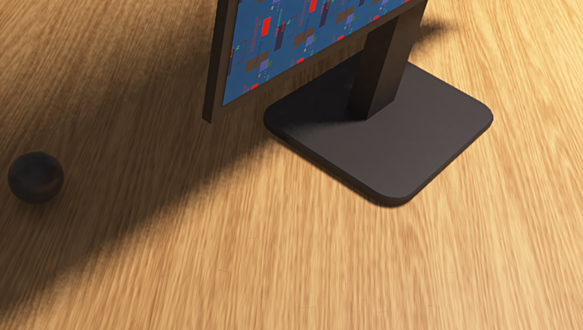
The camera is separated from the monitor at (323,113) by twenty-nine inches.
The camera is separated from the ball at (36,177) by twenty-two inches.
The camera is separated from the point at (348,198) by twenty-seven inches.
